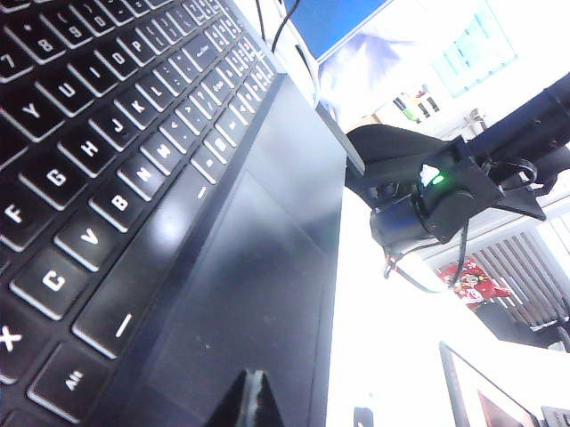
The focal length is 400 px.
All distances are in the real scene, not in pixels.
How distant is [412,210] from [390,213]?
0.030 m

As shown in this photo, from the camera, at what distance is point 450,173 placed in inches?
16.49

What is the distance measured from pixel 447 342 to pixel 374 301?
0.165 meters

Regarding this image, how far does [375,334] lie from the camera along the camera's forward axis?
15.40 inches

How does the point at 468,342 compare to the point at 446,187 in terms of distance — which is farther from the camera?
the point at 468,342

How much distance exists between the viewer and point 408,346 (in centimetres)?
43.1

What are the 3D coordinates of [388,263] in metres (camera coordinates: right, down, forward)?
(0.116, 0.059, 0.486)

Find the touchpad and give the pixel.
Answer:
(241, 294)

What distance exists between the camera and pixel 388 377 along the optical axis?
369 millimetres

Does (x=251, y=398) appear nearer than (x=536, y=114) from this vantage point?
Yes

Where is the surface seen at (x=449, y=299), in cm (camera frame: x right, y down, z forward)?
(23.9, 12.9, 61.9)

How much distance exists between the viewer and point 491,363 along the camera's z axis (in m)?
0.605

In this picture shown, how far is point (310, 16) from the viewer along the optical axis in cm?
63.1

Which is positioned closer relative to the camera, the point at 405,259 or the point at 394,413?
the point at 394,413

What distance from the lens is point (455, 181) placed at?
0.411 m

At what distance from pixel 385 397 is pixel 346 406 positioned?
0.196 ft

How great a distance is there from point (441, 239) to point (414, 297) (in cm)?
10.9

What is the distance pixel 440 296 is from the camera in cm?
59.3
